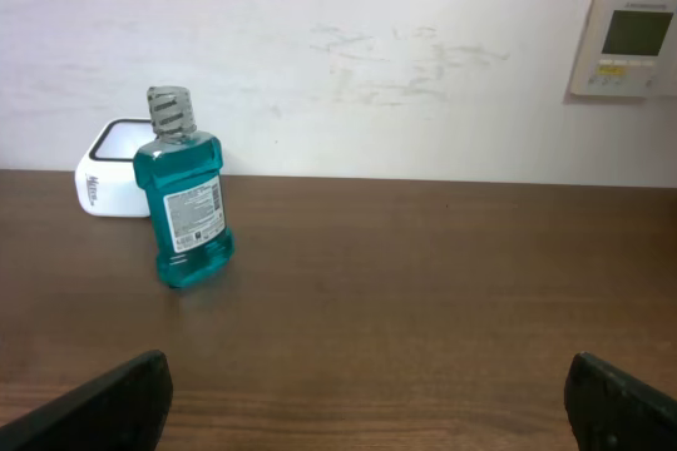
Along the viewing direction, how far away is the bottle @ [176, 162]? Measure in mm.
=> 333 millimetres.
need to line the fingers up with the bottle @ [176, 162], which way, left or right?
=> Left.
